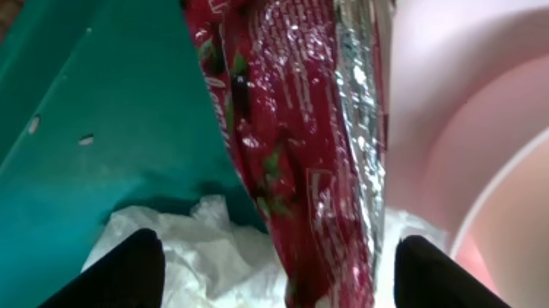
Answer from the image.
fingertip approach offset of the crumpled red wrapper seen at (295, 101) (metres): 0.034
